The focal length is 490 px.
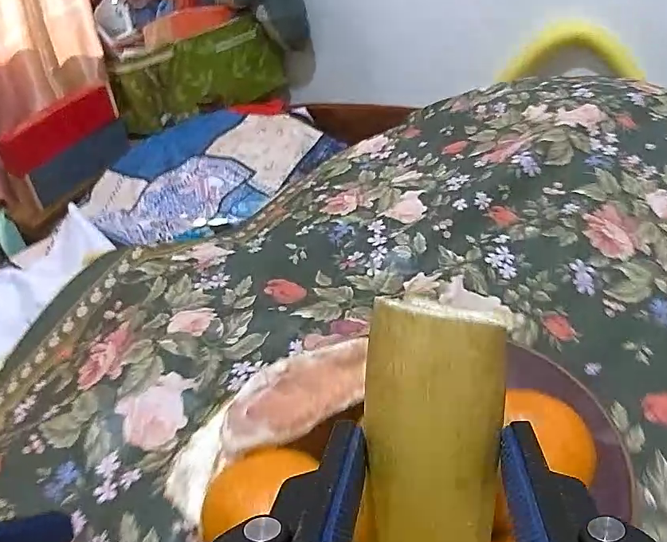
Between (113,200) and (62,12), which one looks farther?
(62,12)

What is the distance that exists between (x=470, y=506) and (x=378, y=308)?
0.053m

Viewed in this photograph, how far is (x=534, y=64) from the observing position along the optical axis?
3.987ft

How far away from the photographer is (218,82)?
4.811ft

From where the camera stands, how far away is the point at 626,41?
103.5cm

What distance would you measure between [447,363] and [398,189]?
37.2 cm

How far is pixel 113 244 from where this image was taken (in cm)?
69.8

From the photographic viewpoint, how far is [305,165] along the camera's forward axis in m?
0.923

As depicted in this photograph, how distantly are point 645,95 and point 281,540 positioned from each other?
565 millimetres

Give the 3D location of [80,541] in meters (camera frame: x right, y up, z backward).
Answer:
(-0.139, -0.133, -0.205)

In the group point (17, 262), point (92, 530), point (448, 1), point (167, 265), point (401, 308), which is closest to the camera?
point (401, 308)

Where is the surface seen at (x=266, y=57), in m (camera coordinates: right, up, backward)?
(-0.254, 0.733, -1.590)

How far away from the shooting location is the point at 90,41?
4.830ft

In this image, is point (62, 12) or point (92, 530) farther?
point (62, 12)

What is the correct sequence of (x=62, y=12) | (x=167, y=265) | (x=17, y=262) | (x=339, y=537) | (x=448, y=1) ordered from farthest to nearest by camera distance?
(x=62, y=12), (x=448, y=1), (x=17, y=262), (x=167, y=265), (x=339, y=537)

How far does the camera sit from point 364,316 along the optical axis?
0.322 m

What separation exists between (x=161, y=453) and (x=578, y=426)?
0.209 meters

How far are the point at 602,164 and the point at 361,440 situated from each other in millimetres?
391

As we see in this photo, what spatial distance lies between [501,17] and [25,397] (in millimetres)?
1382

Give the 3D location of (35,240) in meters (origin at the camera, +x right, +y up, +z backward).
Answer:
(-0.687, 0.084, -0.978)

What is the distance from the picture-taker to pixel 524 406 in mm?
179

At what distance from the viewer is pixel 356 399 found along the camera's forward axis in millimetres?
203

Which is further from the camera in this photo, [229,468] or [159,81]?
[159,81]
